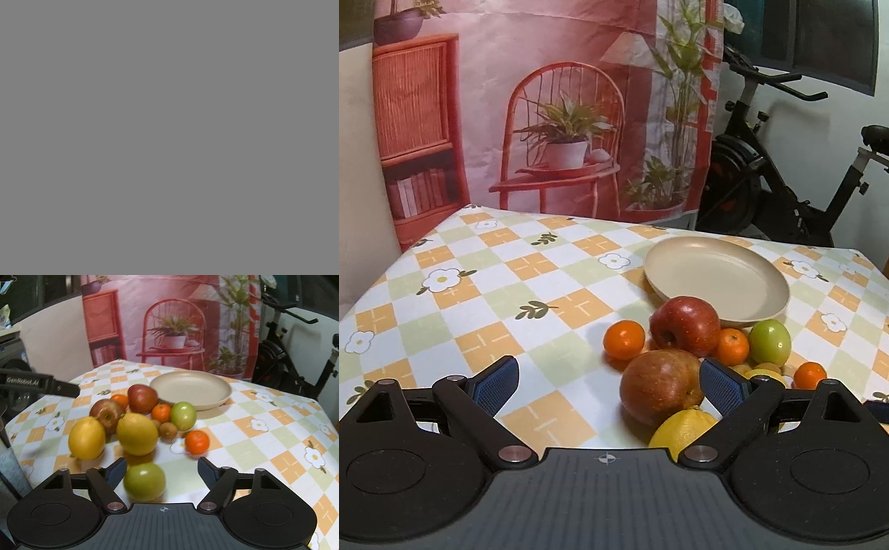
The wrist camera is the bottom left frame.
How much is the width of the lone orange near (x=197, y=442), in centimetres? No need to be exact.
4
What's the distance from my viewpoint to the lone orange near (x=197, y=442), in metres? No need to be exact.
0.22
